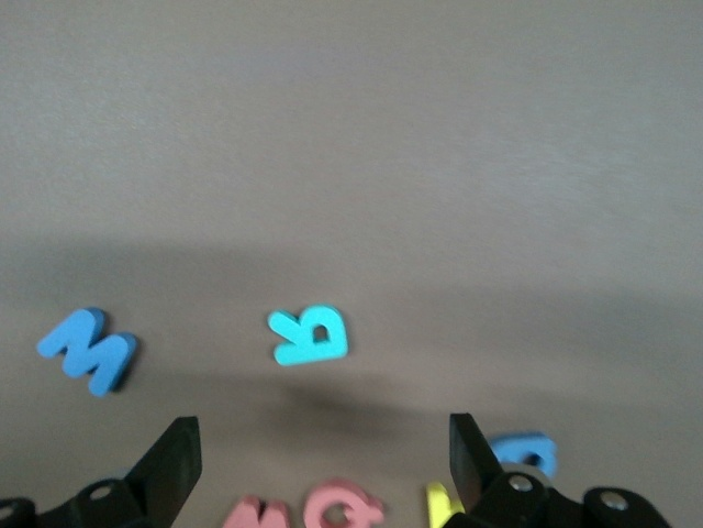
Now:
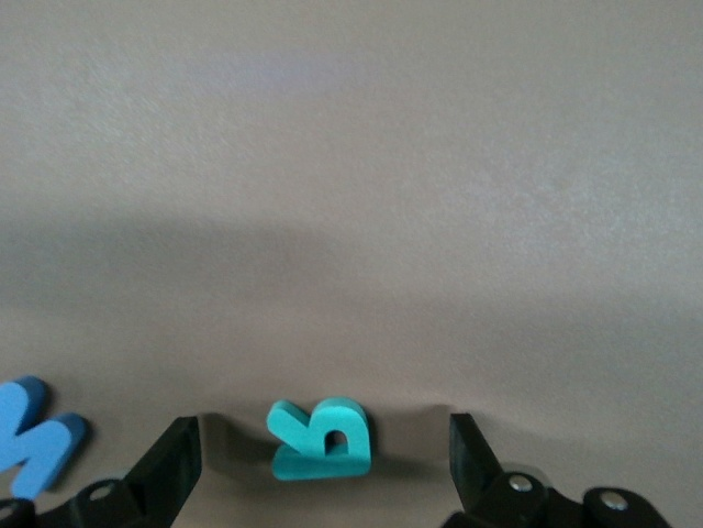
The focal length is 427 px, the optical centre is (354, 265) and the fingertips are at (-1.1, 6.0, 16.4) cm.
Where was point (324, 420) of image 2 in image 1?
[311, 318]
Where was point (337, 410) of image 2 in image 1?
[320, 311]
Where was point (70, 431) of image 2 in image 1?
[127, 343]
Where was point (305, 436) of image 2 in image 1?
[298, 331]
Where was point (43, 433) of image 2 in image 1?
[108, 346]
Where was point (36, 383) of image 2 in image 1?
[98, 311]
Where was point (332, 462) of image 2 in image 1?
[319, 350]
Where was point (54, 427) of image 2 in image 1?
[115, 340]
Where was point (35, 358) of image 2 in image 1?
[94, 292]
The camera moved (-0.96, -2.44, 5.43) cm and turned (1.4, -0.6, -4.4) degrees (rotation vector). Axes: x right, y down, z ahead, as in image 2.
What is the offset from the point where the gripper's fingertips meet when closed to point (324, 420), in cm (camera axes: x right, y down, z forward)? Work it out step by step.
Match in image 1: (311, 318)
Lens distortion: small
Corrected for the turn = (311, 318) rotated by (-1.4, 0.6, 4.4) degrees = (311, 325)
Parallax in y = 325 - 420 = -95 px
Pixels from centre = 325 - 265 = 60 px
Depth = (focal length * move down - pixels from centre * move ahead) / parallax = (427 * (-2.44) - 60 * 5.43) / (-95) = (-1041.88 - 325.8) / (-95) = -1367.68 / (-95) = 14.4 cm
Right of the camera = (x - centre x) * depth / focal length = (324 - 354) * 14.4 / 427 = -1.0 cm
Down from the camera = (y - centre y) * depth / focal length = (420 - 265) * 14.4 / 427 = 5.2 cm
Offset = (right, down, depth) - fingertips = (-1.0, 5.2, 14.4) - (-1.1, 6.0, 16.4) = (0.1, -0.8, -2.0) cm
Between the fingers? yes
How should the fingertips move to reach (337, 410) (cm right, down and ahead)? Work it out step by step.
Match in image 1: (320, 311)
Lens distortion: small
Corrected for the turn = (320, 311) rotated by (-1.4, 0.6, 4.4) degrees = (321, 319)
Parallax in y = 319 - 410 = -91 px
Pixels from centre = 319 - 265 = 54 px
Depth = (focal length * move down - pixels from centre * move ahead) / parallax = (427 * (-2.44) - 54 * 5.43) / (-91) = (-1041.88 - 293.22) / (-91) = -1335.1 / (-91) = 14.7 cm
Right of the camera = (x - centre x) * depth / focal length = (337 - 354) * 14.7 / 427 = -0.6 cm
Down from the camera = (y - centre y) * depth / focal length = (410 - 265) * 14.7 / 427 = 5.0 cm
Offset = (right, down, depth) - fingertips = (-0.6, 5.0, 14.7) - (-1.1, 6.0, 16.4) = (0.5, -1.0, -1.7) cm
Between the fingers? maybe
